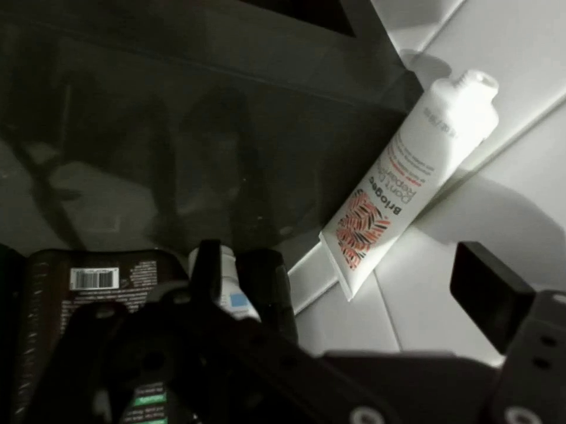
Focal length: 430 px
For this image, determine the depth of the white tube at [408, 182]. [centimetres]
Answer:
About 18.5 cm.
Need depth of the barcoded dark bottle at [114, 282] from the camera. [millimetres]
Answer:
231 mm or so.
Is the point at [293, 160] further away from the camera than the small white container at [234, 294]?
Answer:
No.
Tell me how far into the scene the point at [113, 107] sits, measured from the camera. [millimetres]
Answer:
Close to 158 mm.
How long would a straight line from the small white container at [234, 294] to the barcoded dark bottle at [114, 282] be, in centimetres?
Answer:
Close to 6.6 cm.
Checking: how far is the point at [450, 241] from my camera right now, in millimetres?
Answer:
Maybe 194 mm.
